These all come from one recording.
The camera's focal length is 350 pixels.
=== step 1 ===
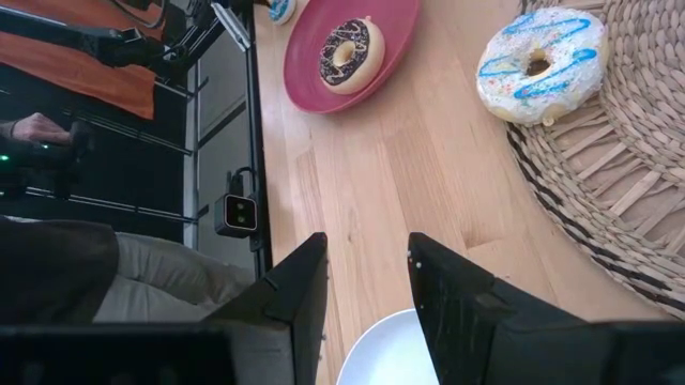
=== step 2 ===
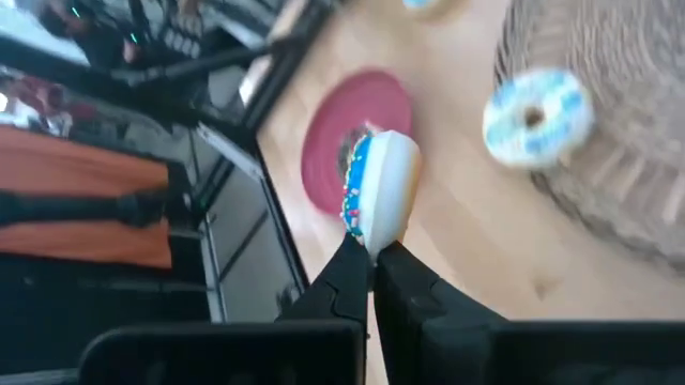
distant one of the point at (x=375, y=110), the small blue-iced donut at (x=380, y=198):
The point at (x=375, y=110).
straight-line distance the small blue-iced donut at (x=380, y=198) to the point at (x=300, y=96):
57.6 centimeters.
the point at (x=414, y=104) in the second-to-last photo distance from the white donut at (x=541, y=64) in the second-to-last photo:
12.0 centimeters.
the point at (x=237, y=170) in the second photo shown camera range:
76.7 centimeters.
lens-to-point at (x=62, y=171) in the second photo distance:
213.5 centimeters.
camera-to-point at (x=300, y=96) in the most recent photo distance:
63.5 centimeters.
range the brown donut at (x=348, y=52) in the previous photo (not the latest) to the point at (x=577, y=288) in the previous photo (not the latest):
30.6 centimeters.
